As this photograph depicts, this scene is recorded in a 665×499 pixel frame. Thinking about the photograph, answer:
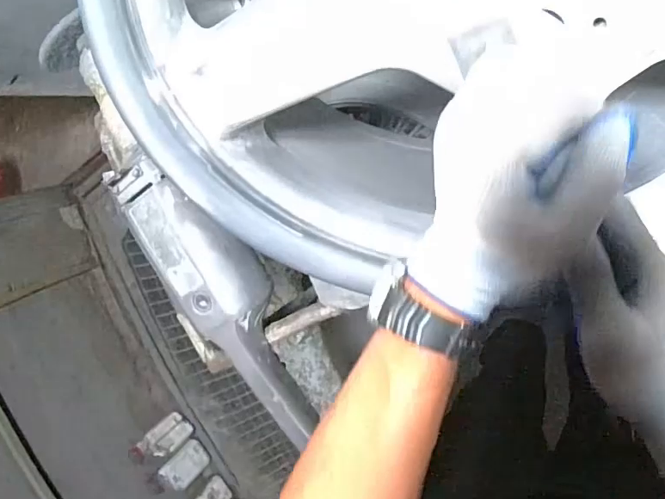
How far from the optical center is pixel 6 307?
1164mm

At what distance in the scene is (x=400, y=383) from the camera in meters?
0.283

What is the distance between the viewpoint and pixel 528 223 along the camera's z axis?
8.74 inches

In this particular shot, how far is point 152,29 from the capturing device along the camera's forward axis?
296 mm

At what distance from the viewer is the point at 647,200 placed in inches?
14.45

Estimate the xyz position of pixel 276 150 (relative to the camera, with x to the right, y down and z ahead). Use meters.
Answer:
(-0.040, -0.069, 0.364)

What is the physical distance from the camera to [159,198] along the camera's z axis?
1.581 ft

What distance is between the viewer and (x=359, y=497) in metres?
0.281

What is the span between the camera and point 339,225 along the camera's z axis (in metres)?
0.379

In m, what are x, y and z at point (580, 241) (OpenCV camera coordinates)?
(0.111, -0.006, 0.220)

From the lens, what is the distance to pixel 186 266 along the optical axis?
1.626ft
